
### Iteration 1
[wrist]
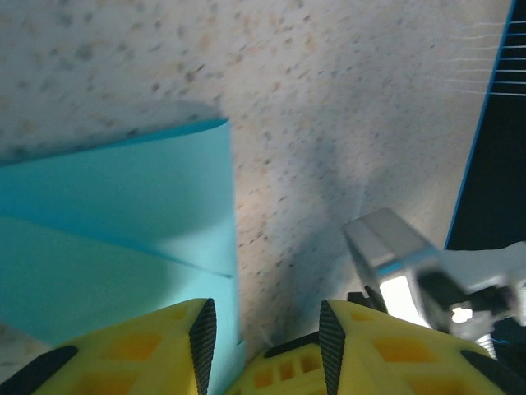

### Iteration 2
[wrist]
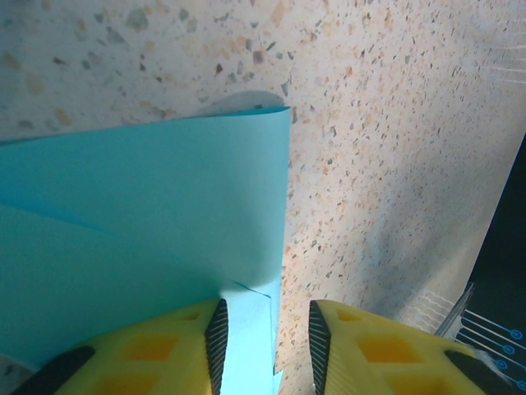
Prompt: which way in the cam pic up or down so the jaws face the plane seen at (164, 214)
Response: up

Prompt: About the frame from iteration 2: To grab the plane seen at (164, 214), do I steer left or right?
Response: left

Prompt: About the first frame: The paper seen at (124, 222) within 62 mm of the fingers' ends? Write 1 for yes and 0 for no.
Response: 1

